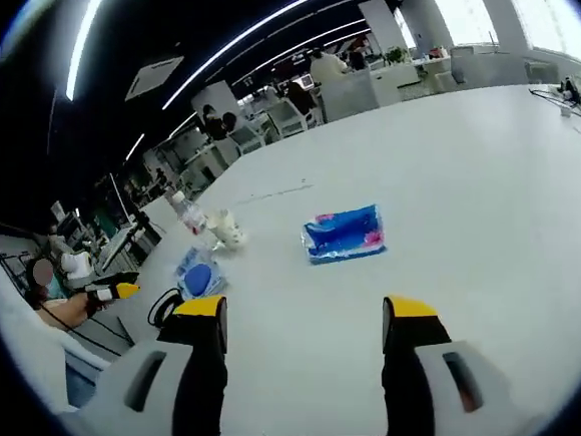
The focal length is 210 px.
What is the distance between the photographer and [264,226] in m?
0.52

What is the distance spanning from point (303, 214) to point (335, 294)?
0.749ft

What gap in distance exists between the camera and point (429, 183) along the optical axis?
342mm

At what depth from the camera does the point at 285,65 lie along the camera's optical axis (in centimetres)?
285.0

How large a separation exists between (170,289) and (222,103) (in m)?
5.81

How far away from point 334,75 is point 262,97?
160.1cm

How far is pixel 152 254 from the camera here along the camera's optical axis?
79.3 cm

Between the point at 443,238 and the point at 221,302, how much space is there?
0.975 feet

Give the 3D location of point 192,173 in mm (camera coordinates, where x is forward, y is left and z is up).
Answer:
(4807, 2454, 1067)

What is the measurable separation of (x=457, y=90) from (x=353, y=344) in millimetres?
3071

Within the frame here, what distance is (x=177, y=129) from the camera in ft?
15.92

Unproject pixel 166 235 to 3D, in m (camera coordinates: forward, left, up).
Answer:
(0.884, 0.591, -0.090)

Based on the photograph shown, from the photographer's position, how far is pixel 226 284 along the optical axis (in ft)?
1.34

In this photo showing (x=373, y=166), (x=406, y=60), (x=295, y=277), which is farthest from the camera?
(x=406, y=60)

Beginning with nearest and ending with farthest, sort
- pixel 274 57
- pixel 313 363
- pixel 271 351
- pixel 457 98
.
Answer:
1. pixel 313 363
2. pixel 271 351
3. pixel 457 98
4. pixel 274 57

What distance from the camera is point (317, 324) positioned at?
258 mm

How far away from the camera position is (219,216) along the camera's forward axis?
492mm

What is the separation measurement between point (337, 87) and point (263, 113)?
2.26 metres

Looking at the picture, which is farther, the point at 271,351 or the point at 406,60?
the point at 406,60

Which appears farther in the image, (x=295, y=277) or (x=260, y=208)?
(x=260, y=208)

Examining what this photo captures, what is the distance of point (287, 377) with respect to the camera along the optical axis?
21.1 cm

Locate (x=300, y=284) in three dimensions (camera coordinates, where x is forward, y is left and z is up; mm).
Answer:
(328, -15, -107)

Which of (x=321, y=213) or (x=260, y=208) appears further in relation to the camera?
(x=260, y=208)
